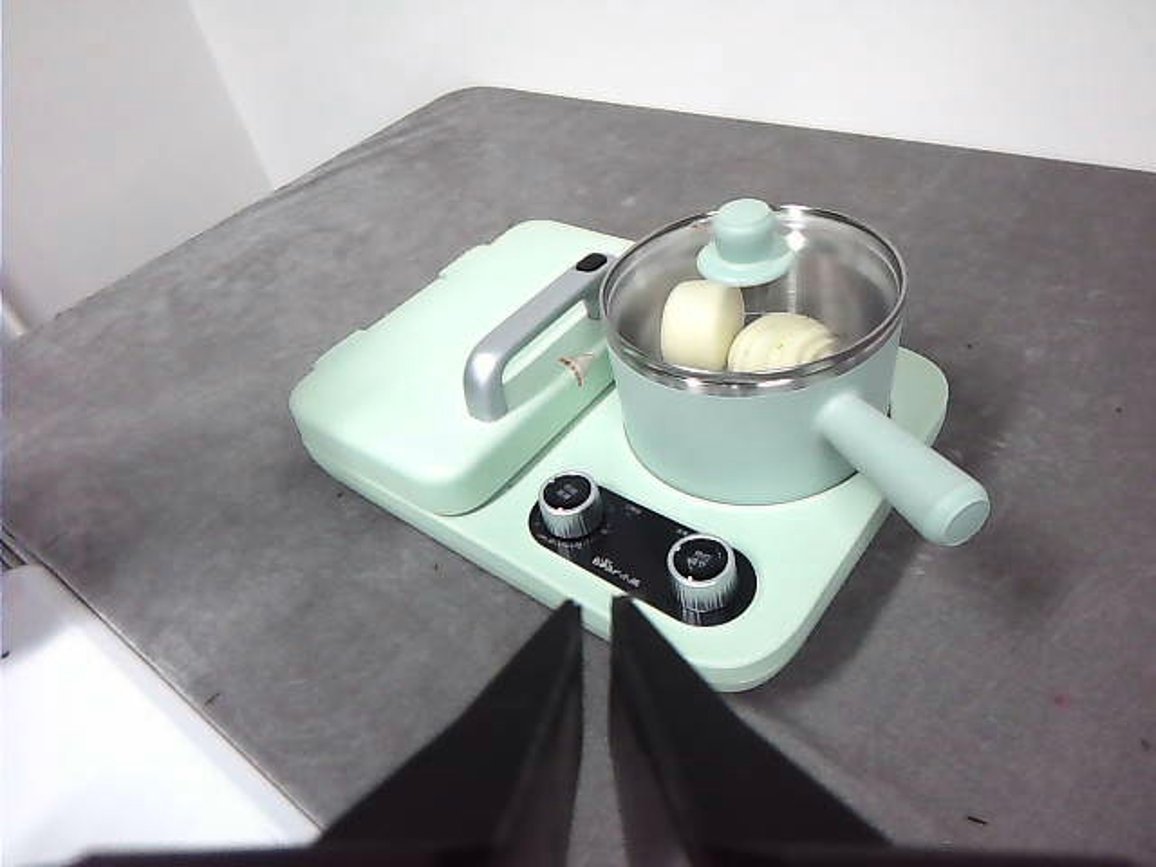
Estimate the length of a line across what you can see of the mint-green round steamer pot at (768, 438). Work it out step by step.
True span: about 14.9 cm
Edges: (633, 449), (896, 353)
Apparent span = sqrt((896 - 633)^2 + (449 - 353)^2) = 280 px
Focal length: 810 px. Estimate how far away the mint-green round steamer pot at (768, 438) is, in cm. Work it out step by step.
Distance from the camera = focal length * true span / apparent span = 810 * 14.9 / 280 = 43.1 cm
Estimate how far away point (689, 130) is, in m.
0.919
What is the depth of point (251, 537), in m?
0.558
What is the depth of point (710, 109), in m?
0.939
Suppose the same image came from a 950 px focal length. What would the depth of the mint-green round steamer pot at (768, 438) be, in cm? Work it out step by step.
Distance from the camera = focal length * true span / apparent span = 950 * 14.9 / 280 = 50.6 cm
